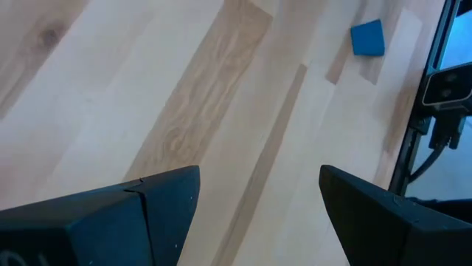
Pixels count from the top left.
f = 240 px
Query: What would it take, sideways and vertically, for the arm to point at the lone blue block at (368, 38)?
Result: That's 0.126 metres to the right and 0.066 metres up.
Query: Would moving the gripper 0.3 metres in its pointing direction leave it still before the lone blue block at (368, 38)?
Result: No
